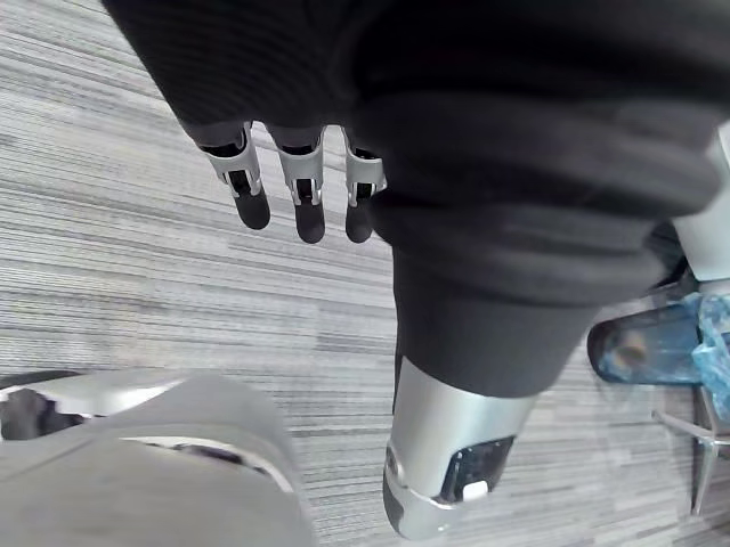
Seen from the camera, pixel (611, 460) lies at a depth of 0.92 metres.
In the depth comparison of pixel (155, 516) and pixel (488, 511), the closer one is pixel (155, 516).
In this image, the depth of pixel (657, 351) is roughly 0.83 metres.
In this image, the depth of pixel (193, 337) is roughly 0.54 metres.
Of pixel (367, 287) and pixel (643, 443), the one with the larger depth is pixel (643, 443).
